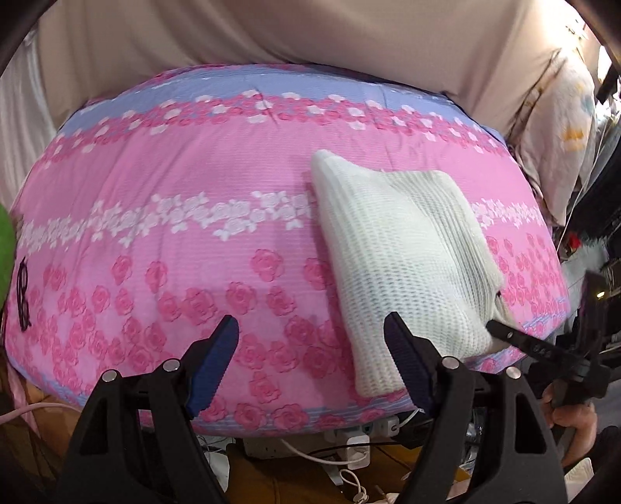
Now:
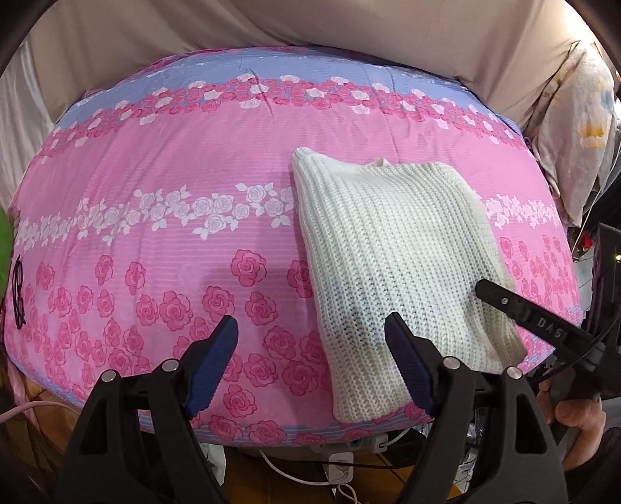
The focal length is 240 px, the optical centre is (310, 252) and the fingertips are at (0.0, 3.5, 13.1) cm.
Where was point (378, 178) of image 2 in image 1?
[385, 183]
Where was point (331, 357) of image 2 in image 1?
[354, 338]
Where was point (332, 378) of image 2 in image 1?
[356, 358]
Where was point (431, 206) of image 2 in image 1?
[428, 209]
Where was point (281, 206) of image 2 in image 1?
[294, 211]
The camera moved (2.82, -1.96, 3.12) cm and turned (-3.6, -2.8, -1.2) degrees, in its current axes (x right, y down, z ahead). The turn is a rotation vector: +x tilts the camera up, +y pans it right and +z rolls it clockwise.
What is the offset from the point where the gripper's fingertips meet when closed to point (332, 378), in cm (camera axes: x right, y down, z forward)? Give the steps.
Match in image 1: (356, 358)
Lens distortion: too large to triangulate
Depth ≈ 17.1 cm
Right of the camera ≈ 1.8 cm
Down from the camera ≈ 10.0 cm
From the fingertips = (right, down, depth) - fingertips = (1.8, 10.0, 17.1) - (0.0, 3.5, 13.1) = (1.8, 6.5, 4.0) cm
Is that point where the fingertips would close? no
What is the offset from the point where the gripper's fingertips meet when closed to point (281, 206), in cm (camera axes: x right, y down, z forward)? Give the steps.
Match in image 1: (294, 211)
Lens distortion: small
With the camera's turn undone = (294, 211) rotated by (3.6, 2.8, 1.2) degrees = (307, 195)
Disparity in x = 307 - 281 = 26 px
Pixels from centre = 307 - 310 = -3 px
Depth = (focal length · move right - pixels from centre · move ahead) / disparity = (240 · 2.82 - (-3) · 3.12) / 26 = (676.8 - (-9.36)) / 26 = 686.16 / 26 = 26.4 cm
Right of the camera = (x - centre x) · depth / focal length = (281 - 310) · 26.4 / 240 = -3.2 cm
Down from the camera = (y - centre y) · depth / focal length = (206 - 252) · 26.4 / 240 = -5.1 cm
From the fingertips = (right, down, depth) - fingertips = (-3.2, -5.1, 26.4) - (0.0, 3.5, 13.1) = (-3.2, -8.6, 13.3) cm
Is that point where the fingertips would close? no
